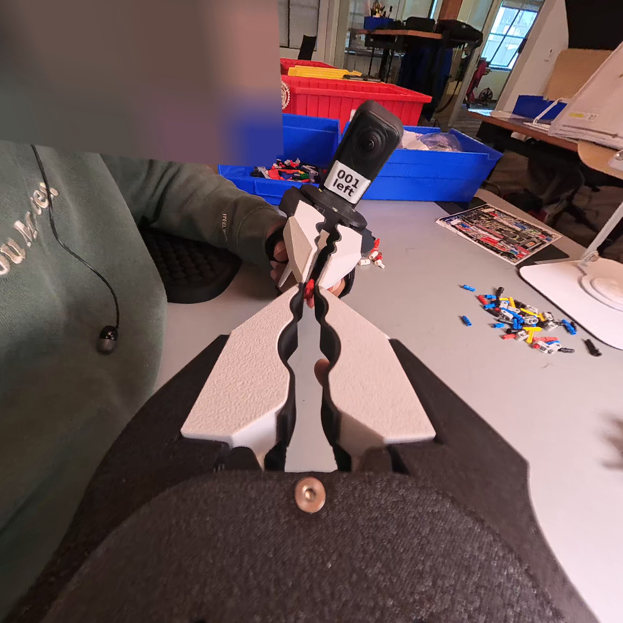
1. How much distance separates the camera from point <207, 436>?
Approx. 6.3 cm.
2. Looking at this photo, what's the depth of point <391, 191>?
Approx. 55.8 cm.
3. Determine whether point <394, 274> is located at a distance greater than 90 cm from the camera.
No.
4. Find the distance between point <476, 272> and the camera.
Approx. 41.1 cm.
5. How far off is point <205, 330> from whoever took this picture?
Approx. 28.9 cm.
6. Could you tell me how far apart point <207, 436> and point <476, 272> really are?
Approx. 45.9 cm.
